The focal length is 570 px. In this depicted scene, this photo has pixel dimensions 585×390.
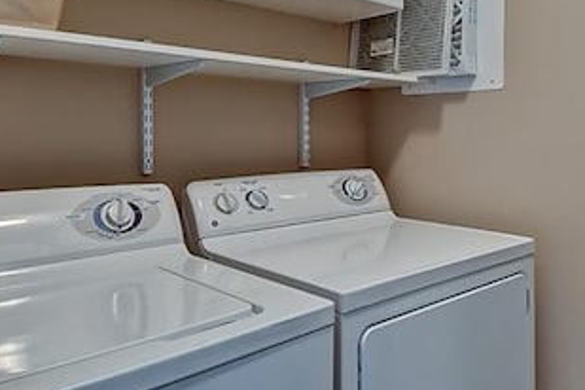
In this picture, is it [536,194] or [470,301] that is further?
[536,194]

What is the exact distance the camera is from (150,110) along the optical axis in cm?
170

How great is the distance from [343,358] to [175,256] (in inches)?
19.8

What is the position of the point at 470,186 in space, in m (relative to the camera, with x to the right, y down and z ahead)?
(0.60, -0.03, 1.86)

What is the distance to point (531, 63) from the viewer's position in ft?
5.37

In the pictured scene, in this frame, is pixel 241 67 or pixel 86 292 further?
pixel 241 67

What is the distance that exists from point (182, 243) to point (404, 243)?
566 mm

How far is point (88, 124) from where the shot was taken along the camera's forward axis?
1.62m

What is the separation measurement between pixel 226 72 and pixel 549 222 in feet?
3.51

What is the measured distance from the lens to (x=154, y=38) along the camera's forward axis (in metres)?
1.70

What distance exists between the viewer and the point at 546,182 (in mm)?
1642

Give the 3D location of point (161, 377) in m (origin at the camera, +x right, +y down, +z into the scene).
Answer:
(-0.17, 0.24, 0.83)

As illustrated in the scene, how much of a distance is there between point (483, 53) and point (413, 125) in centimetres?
39

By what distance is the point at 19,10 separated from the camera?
3.86ft

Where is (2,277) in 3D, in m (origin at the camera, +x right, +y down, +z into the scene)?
(-0.55, 0.15, 1.21)

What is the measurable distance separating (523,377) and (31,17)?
1461 mm

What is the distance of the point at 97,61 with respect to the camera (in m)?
1.52

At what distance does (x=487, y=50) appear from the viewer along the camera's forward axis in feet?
5.71

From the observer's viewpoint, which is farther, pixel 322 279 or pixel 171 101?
pixel 171 101

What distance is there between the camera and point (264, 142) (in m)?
1.95

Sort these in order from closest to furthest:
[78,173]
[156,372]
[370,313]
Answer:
1. [156,372]
2. [370,313]
3. [78,173]

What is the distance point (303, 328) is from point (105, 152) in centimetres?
92

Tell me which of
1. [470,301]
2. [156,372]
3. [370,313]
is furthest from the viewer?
[470,301]
